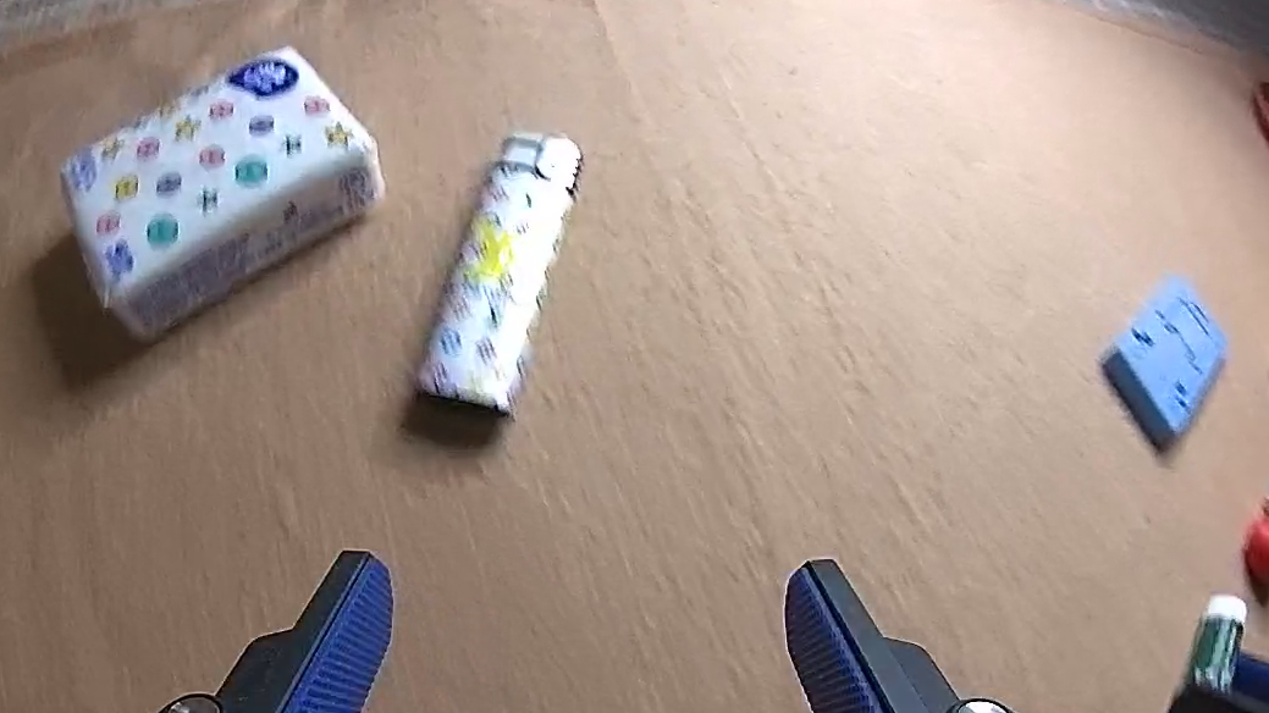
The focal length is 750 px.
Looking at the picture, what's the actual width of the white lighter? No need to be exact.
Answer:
approximately 1 in
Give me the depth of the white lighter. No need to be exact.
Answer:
approximately 7 in
